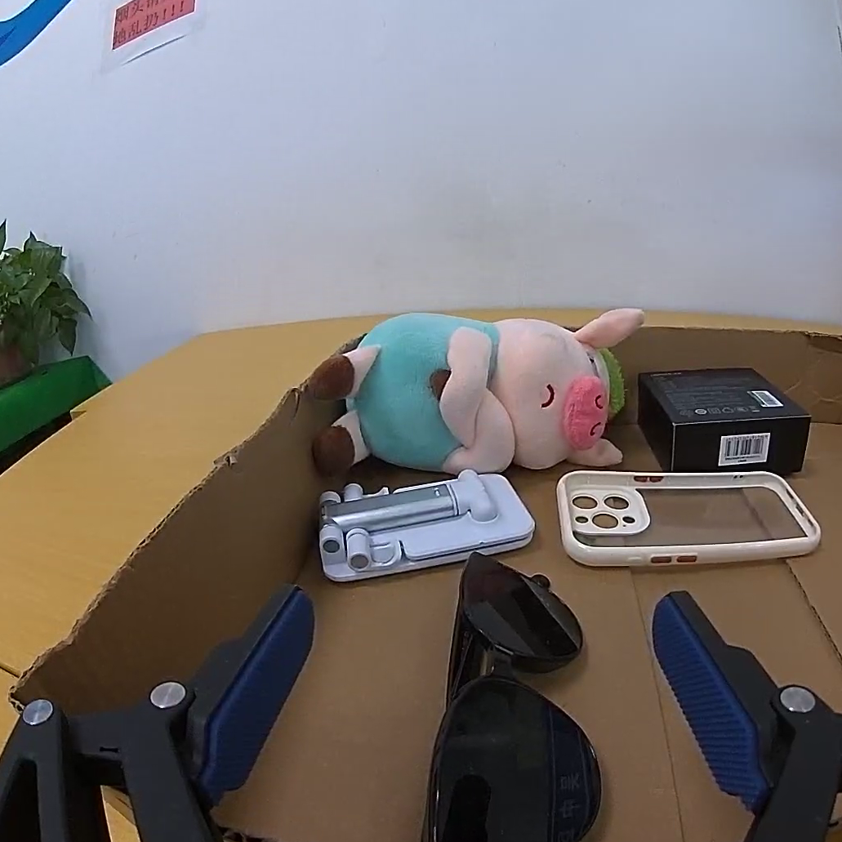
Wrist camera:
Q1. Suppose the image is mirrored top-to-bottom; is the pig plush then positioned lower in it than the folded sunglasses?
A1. Yes.

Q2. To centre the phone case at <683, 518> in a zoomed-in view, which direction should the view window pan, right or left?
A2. Right.

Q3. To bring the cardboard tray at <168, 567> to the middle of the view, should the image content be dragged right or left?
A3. Right.

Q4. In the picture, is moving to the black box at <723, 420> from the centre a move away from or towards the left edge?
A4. Away from.

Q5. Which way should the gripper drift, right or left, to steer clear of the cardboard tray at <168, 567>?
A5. Right.

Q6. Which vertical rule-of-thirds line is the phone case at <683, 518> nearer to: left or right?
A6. Right.

